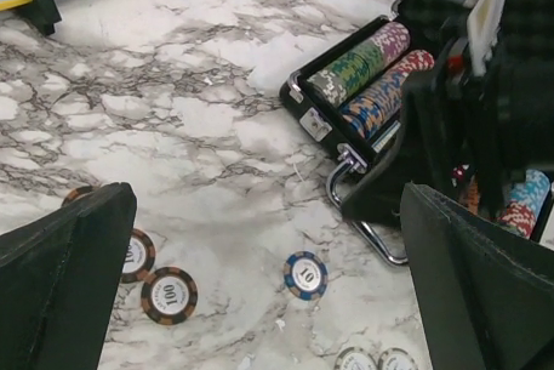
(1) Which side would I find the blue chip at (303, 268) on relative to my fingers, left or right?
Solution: In this image, the blue chip at (303, 268) sits on the gripper's right.
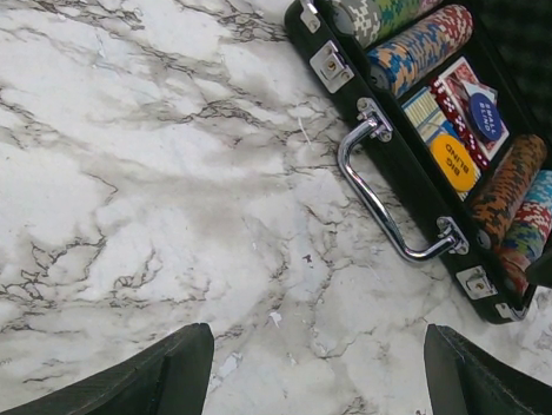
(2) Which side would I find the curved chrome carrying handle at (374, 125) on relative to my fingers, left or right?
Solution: In this image, the curved chrome carrying handle at (374, 125) sits on the gripper's right.
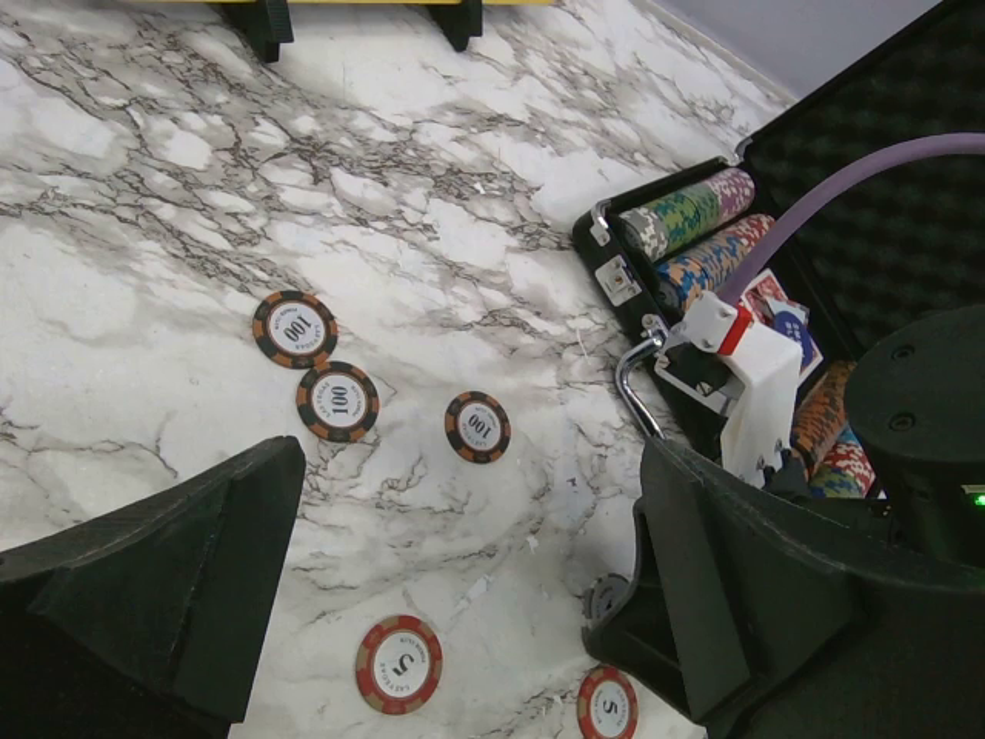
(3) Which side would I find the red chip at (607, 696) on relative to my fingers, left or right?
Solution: In this image, the red chip at (607, 696) sits on the gripper's right.
